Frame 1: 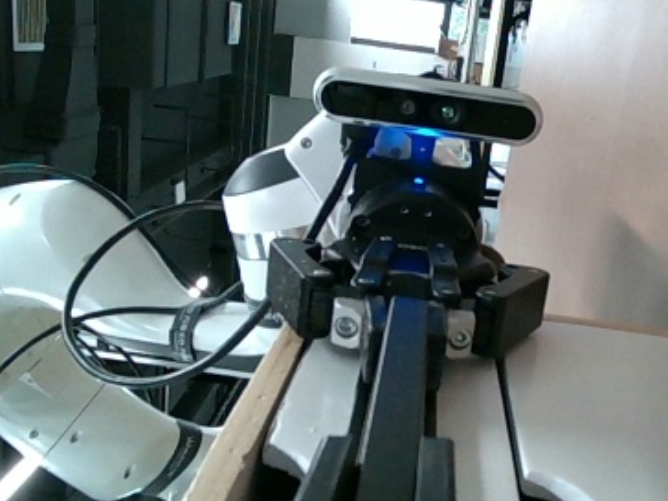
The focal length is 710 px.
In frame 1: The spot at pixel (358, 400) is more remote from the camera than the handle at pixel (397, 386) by five centimetres.
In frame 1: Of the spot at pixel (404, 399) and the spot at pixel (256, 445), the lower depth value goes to the spot at pixel (404, 399).
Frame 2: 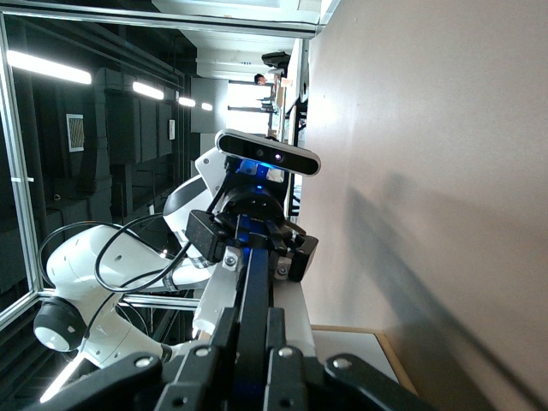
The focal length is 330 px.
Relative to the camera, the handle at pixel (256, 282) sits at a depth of eighteen centimetres.
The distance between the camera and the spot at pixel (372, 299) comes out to forty-three centimetres.
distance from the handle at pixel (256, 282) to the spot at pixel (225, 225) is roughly ten centimetres
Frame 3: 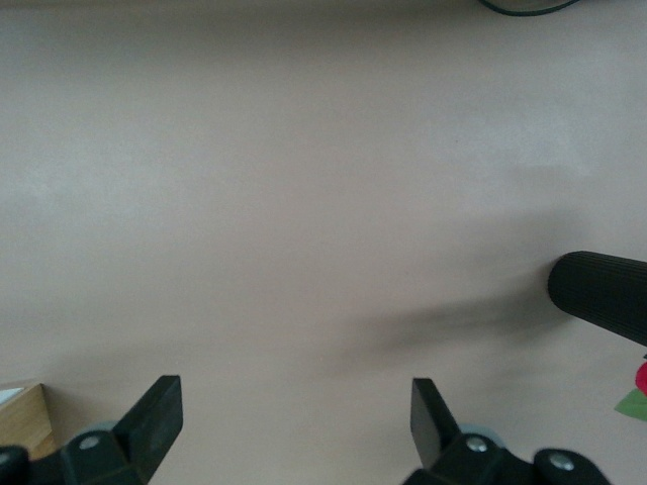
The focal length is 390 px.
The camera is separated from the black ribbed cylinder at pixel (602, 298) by forty-seven centimetres.
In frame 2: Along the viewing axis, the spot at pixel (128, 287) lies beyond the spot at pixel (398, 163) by seventeen centimetres.
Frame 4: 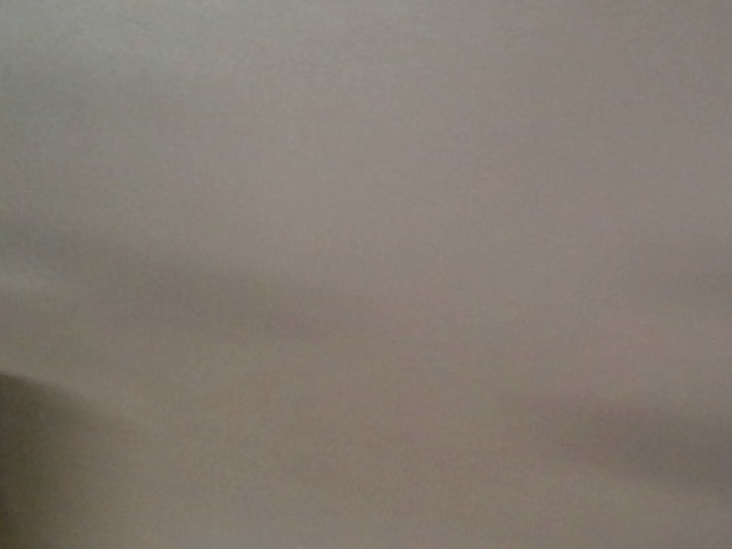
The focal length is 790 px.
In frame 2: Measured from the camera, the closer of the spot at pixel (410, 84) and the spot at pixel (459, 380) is the spot at pixel (459, 380).
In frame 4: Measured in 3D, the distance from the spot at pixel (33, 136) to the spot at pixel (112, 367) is thirteen centimetres.
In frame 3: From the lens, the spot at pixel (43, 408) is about fifty-six centimetres away.
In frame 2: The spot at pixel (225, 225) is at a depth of twenty-seven centimetres.
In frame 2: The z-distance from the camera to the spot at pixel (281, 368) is eleven centimetres.
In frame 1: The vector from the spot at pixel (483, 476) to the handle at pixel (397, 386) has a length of four centimetres.
